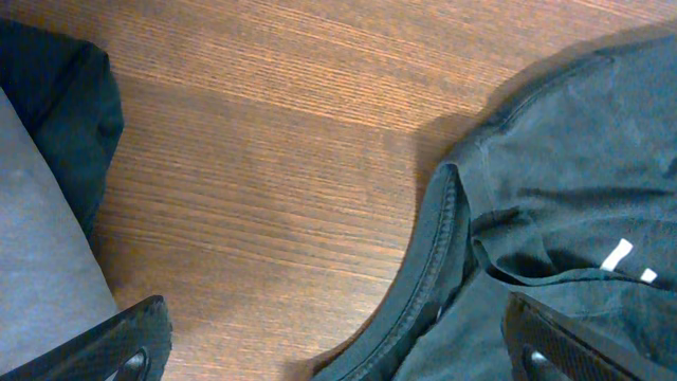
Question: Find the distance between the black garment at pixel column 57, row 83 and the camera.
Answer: 16.9cm

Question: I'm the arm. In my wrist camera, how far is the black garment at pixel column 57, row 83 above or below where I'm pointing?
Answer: Up by 4.6cm

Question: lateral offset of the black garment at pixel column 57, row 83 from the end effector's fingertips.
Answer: Left by 14.0cm

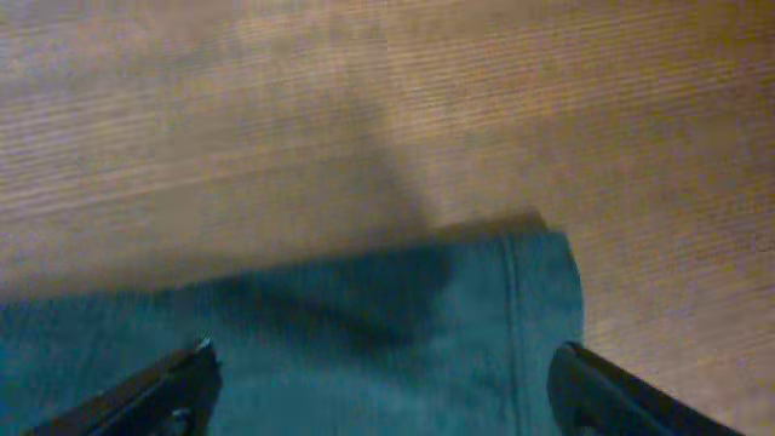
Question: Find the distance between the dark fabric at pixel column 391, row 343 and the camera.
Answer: 13.7cm

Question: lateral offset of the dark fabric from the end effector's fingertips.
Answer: Right by 0.3cm

